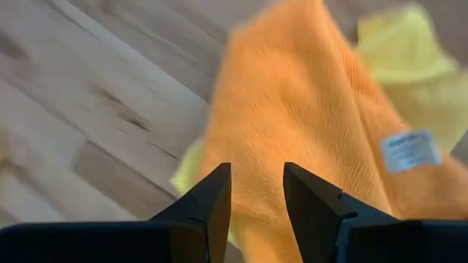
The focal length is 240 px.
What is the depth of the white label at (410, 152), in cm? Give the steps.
True span ≈ 2.2 cm
Edges: (406, 132), (413, 167)
Span in the image = √((413 - 406)² + (167 - 132)²) = 36 px
Distance = focal length · true span / span in the image = 240 · 2.2 / 36 = 14.7 cm
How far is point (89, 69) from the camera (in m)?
0.207
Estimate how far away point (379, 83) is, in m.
0.152
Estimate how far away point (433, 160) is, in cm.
14.0
